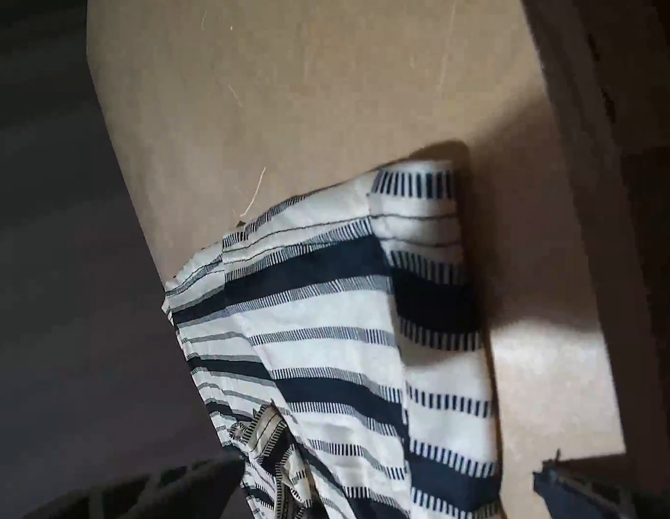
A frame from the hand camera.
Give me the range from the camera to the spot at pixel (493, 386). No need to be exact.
0.12 meters
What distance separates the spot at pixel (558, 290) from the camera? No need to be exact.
0.09 meters
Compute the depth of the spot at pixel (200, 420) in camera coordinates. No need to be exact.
1.09 meters
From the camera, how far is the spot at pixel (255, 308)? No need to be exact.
0.23 meters
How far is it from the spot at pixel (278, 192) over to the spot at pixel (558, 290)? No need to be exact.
0.14 meters
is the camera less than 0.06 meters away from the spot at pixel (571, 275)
no
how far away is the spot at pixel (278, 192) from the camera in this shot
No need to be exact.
0.20 meters
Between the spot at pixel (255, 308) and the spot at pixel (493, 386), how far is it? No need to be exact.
0.14 meters
